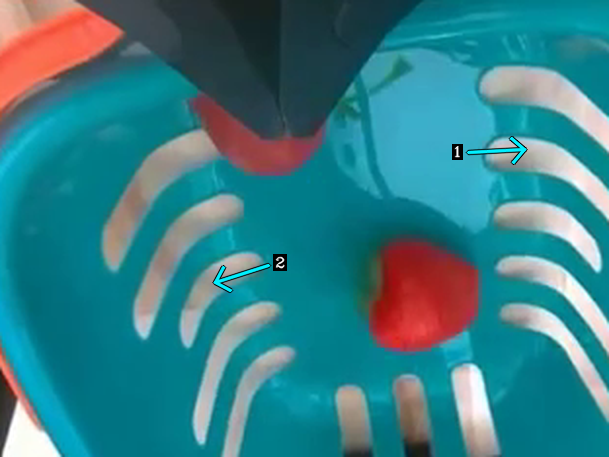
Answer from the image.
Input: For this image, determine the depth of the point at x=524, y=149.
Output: 215 mm
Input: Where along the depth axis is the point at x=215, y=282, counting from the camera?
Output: 240 mm
